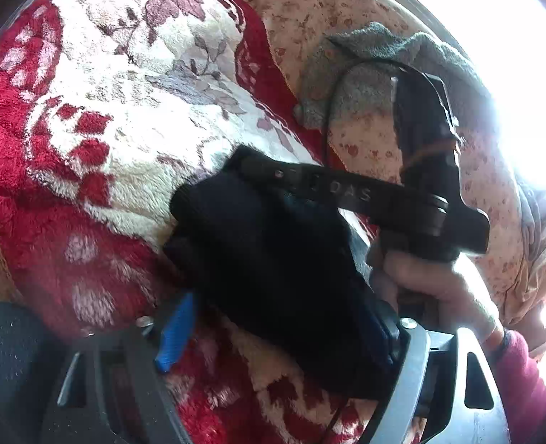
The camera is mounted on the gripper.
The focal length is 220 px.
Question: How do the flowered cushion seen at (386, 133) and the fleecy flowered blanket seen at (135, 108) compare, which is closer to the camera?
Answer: The fleecy flowered blanket.

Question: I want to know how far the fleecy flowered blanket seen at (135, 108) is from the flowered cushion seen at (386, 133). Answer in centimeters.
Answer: Approximately 48.4 cm.

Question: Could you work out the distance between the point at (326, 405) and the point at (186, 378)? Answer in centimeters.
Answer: Approximately 11.2 cm.

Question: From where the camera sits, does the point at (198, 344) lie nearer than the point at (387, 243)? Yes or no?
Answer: Yes.

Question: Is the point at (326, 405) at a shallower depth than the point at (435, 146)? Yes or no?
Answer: No.

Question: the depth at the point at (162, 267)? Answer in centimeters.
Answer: Approximately 10.0 cm.

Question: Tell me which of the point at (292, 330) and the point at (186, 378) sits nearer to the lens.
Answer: The point at (186, 378).

